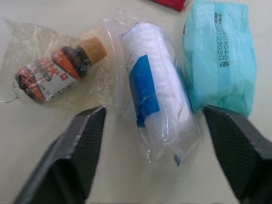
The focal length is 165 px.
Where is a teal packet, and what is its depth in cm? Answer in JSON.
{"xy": [221, 55], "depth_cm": 11.1}
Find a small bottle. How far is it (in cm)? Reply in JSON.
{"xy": [59, 75], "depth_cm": 11.8}
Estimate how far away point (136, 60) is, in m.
0.11
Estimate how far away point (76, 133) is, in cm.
6.7
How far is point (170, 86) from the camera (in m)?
0.10
